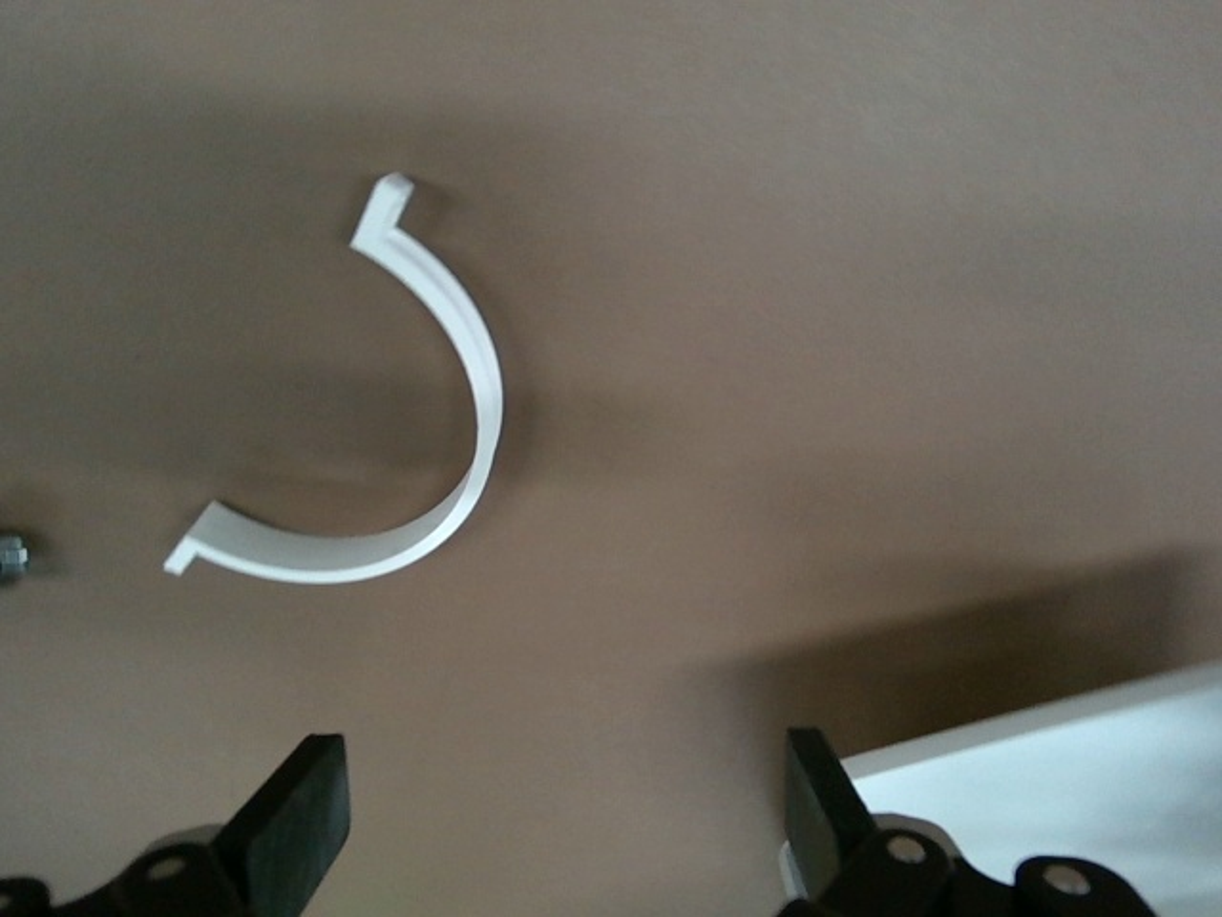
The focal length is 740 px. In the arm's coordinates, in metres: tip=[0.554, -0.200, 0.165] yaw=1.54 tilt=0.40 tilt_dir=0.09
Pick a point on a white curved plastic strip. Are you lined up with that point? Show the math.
White curved plastic strip: at (485, 392)
Going straight down, the gripper lands at: (570, 426)
Gap right in the image ≈ -0.032 m
Gap up in the image ≈ 0.023 m
Image right, in the arm's axes = (cos(yaw), sin(yaw)) = (cos(1.54), sin(1.54)) = (0.031, 1.000)
Image up, in the arm's axes = (-sin(yaw), cos(yaw)) = (-1.000, 0.031)
Move = gap right × image right + gap up × image up = -0.032 × (0.031, 1.000) + 0.023 × (-1.000, 0.031) = (-0.024, -0.031) m
New position = tip + move = (0.554, -0.200) + (-0.024, -0.031) = (0.530, -0.231) m
Distance to move = √((-0.024)² + (-0.031)²) = 0.039 m
Lined up (within 0.02 m)? 0.039 ≥ 0.02, so no
